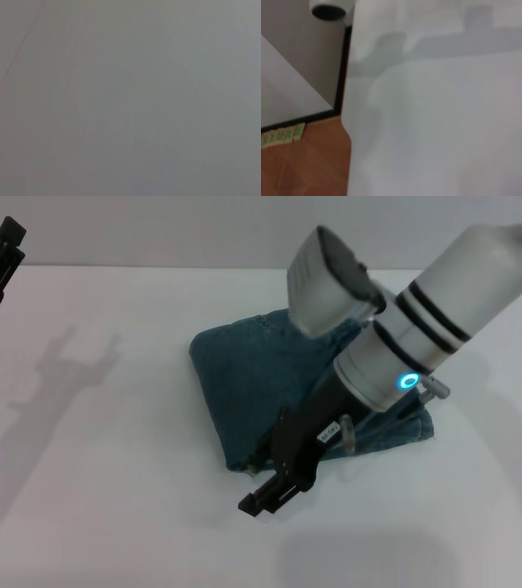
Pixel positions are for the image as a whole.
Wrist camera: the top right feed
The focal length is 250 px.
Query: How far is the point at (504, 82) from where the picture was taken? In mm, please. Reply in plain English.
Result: From where the picture was taken, the point at (504, 82) is about 332 mm away.
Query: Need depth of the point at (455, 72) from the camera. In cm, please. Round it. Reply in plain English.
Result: The range from the camera to the point at (455, 72) is 37 cm.
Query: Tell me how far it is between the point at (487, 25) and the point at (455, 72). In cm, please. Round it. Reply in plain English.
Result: The distance from the point at (487, 25) to the point at (455, 72) is 11 cm.
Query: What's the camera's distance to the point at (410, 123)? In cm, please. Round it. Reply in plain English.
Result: From the lens, the point at (410, 123) is about 35 cm away.
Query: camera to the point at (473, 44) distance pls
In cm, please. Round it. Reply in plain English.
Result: The z-distance from the camera to the point at (473, 44) is 39 cm.
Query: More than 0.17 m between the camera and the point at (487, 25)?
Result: yep
